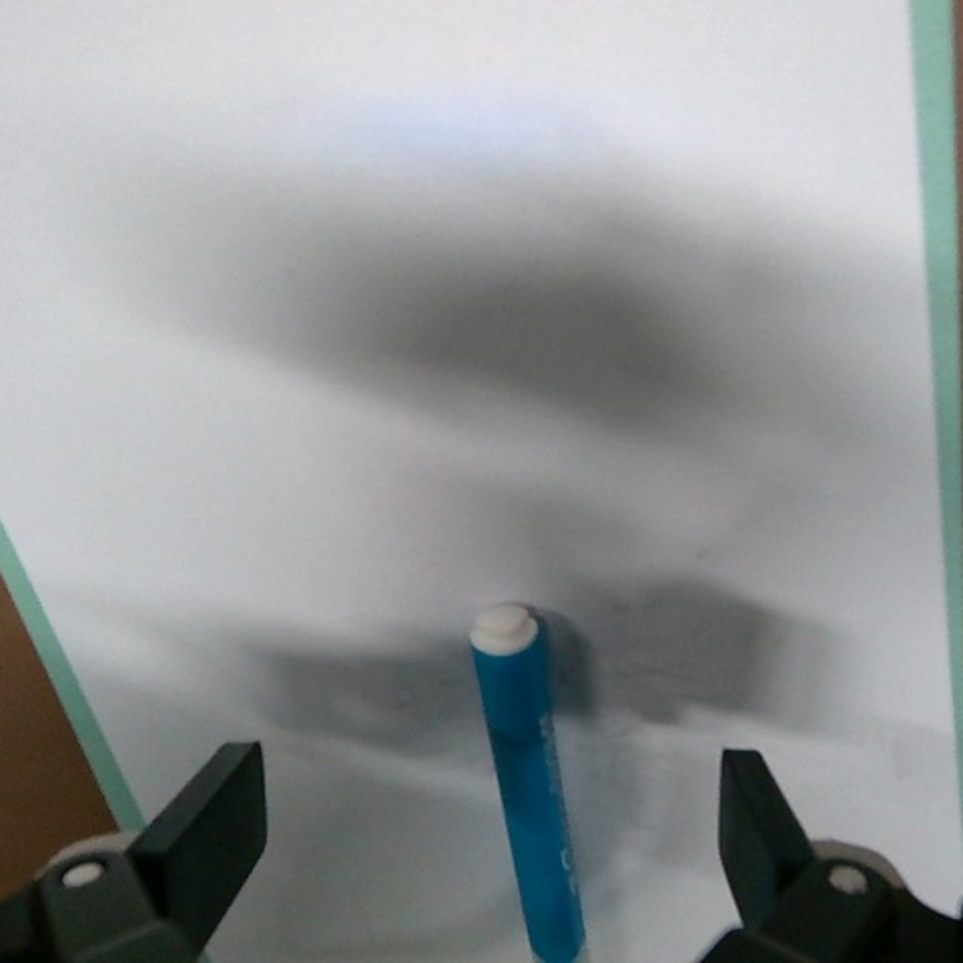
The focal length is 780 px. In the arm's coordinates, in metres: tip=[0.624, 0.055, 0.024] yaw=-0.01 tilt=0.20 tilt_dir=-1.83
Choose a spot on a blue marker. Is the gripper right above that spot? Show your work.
Blue marker: at (508, 640)
Going straight down, the gripper lands at: (505, 732)
Offset right in the picture ~ 0.001 m
Offset up in the picture ~ 0.021 m
Picture right, in the arm's axes = (cos(yaw), sin(yaw)) = (cos(-0.01), sin(-0.01)) = (1.000, -0.010)
Picture up, in the arm's axes = (-sin(yaw), cos(yaw)) = (0.010, 1.000)
Move = offset right * picture right + offset up * picture up = 0.001 * (1.000, -0.010) + 0.021 * (0.010, 1.000) = (0.001, 0.021) m
Target = tip + move = (0.624, 0.055) + (0.001, 0.021) = (0.625, 0.076) m
Length of the move = sqrt(0.001**2 + 0.021**2) = 0.021 m
Lined up (within 0.02 m)? 0.021 >= 0.02, so no
